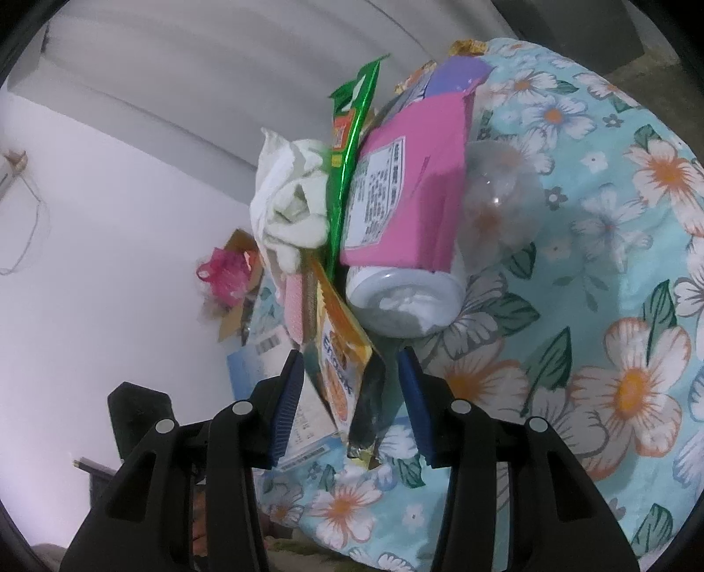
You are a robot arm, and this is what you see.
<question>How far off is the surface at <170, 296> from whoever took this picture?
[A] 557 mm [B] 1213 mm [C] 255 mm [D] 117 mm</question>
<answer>B</answer>
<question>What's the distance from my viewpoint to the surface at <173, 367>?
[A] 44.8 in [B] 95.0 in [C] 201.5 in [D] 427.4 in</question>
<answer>A</answer>
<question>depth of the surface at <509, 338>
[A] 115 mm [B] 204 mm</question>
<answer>A</answer>
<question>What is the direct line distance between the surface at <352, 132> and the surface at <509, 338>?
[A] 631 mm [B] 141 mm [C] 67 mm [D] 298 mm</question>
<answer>B</answer>
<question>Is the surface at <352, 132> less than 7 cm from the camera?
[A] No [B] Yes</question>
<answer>A</answer>
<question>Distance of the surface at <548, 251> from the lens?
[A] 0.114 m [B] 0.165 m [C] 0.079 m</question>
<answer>A</answer>
